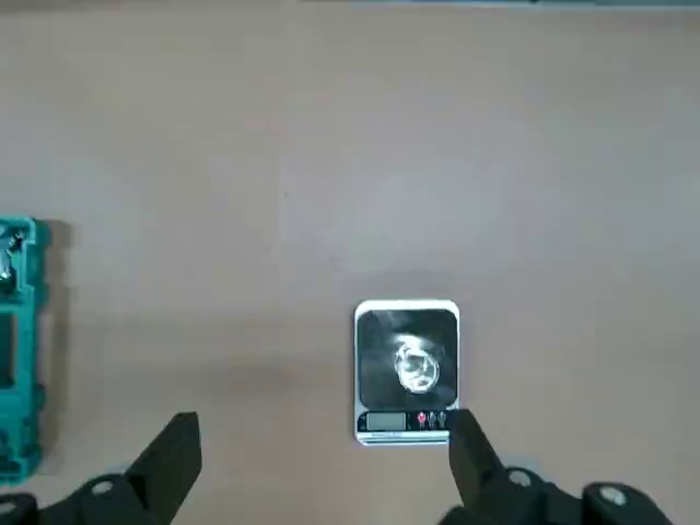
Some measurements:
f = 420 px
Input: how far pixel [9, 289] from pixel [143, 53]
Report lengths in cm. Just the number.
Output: 36.3
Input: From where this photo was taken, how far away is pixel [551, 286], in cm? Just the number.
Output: 61.8
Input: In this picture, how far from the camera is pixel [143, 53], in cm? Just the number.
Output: 58.4
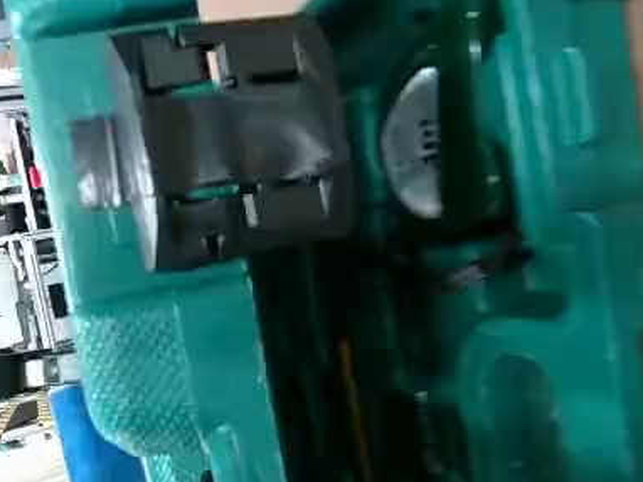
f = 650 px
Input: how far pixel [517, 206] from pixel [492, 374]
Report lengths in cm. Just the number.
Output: 4.8
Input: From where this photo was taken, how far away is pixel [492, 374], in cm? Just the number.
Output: 17.8
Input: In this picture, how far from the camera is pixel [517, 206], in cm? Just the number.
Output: 16.3
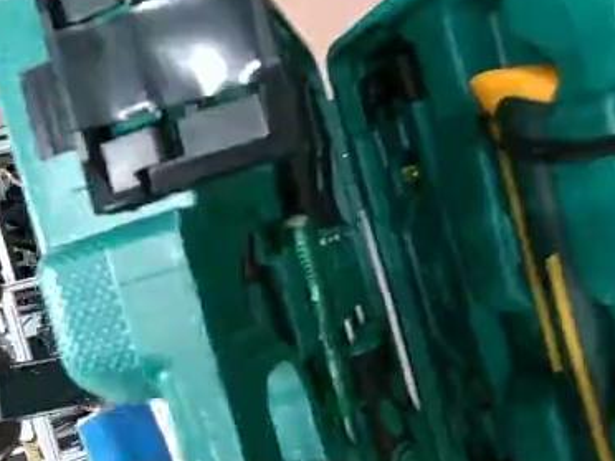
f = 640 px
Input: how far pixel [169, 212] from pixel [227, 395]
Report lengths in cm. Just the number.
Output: 3.9
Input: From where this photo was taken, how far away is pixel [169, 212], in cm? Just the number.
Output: 12.8
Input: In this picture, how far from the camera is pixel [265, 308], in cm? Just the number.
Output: 15.5
